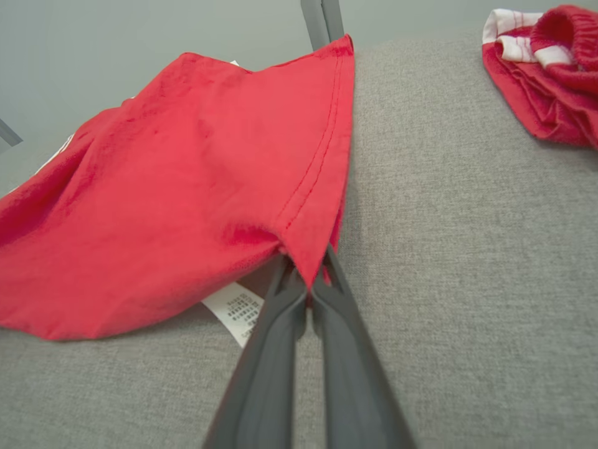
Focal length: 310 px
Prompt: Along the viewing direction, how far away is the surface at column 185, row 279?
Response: 14.7 cm.

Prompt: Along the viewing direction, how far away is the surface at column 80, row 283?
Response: 18.4 cm.

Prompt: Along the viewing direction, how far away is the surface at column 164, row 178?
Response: 22.7 cm.

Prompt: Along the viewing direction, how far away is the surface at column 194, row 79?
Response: 31.3 cm.

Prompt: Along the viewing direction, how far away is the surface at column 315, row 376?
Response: 11.9 cm.

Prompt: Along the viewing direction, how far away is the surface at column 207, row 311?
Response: 15.0 cm.

